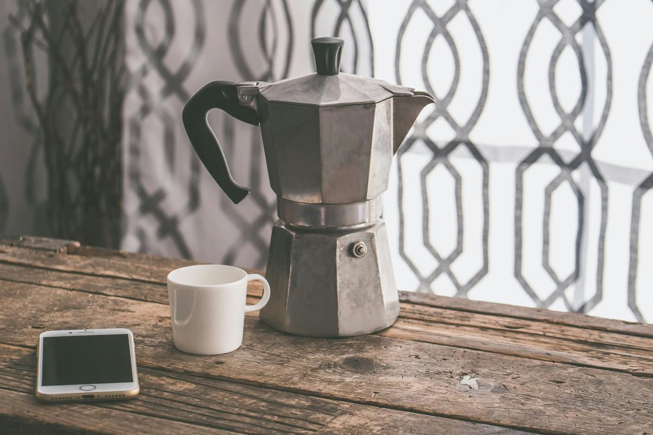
Compute the norm of the vector from the black handle of moka pot located at (206, 135) to the white ceramic mug located at (211, 306). Use mm. roughly 134 millimeters
What does the upper chamber of moka pot located at (330, 139) measure across (mm)? roughly 120 millimeters
How wide does the hand have to open to take the black handle of moka pot located at (206, 135) (mm)? roughly 54 millimeters
Say the depth of the upper chamber of moka pot located at (330, 139). Use mm. roughly 665 millimeters
Camera-to-white ceramic mug range (mm)? roughly 654 millimeters
What's the biggest dimension of the black handle of moka pot located at (206, 135) (mm)? roughly 93 millimeters
Is the breadth of the lower chamber of moka pot located at (330, 280) smaller than 55 millimeters? Yes or no? no
